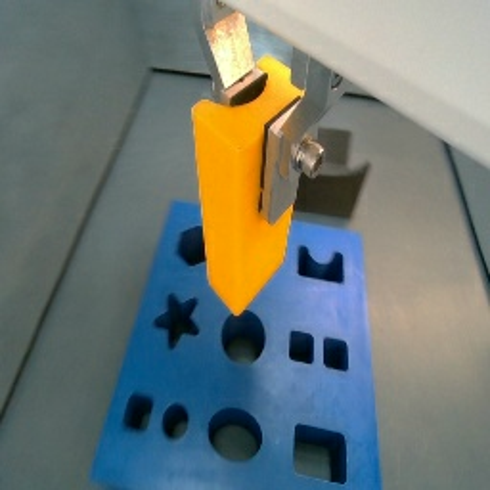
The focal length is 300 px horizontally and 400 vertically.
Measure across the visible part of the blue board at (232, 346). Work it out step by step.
True size: about 23.0 cm
Opposite edges: (129, 346), (370, 346)
Apparent size = 370 - 129 = 241 px
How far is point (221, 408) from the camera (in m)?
0.259
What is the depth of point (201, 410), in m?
0.258
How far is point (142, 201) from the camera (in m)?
0.431
